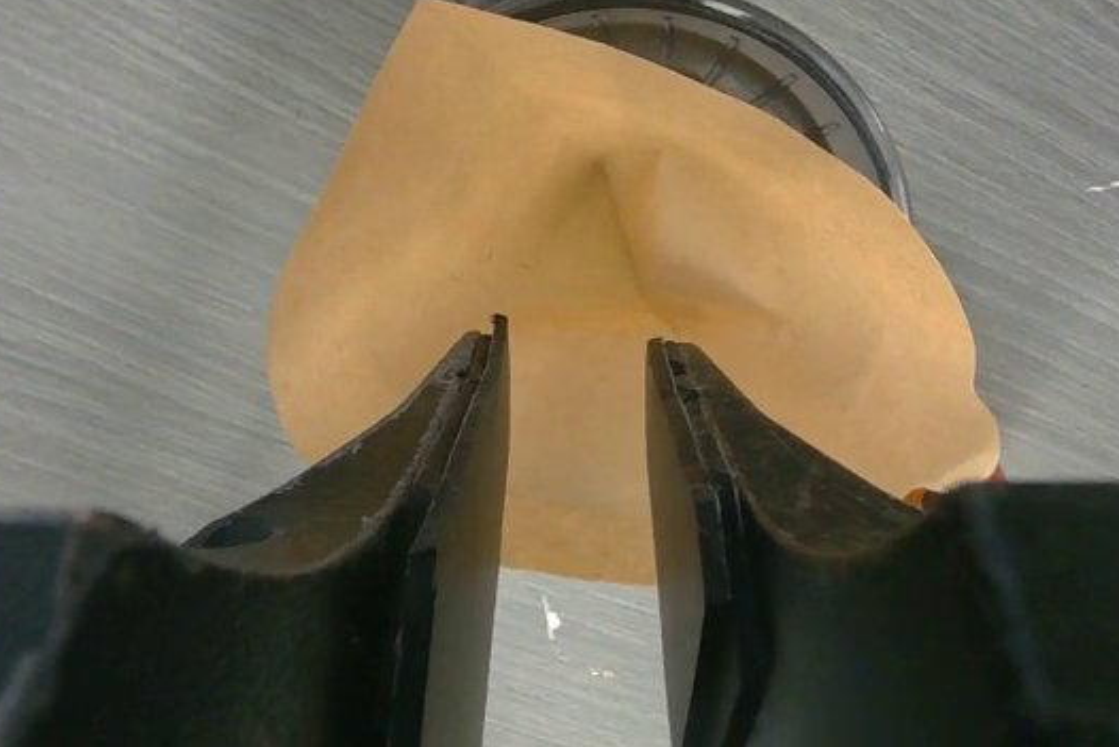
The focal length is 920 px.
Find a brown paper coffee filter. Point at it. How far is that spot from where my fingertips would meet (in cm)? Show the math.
Where the fingertips would meet: pixel (579, 358), depth: about 14.9 cm
Brown paper coffee filter: pixel (564, 194), depth: about 14.9 cm
Ahead = object depth - fingertip depth = 14.9 - 14.9 = 0.0 cm
Right of the fingertips: about -0.2 cm
Down from the fingertips: about -2.6 cm
Distance = sqrt(ahead^2 + right^2 + down^2) = sqrt(0.0^2 + (-0.2)^2 + (-2.6)^2) = 2.6 cm
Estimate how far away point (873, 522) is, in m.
0.074
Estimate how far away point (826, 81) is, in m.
0.153
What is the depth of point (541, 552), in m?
0.156
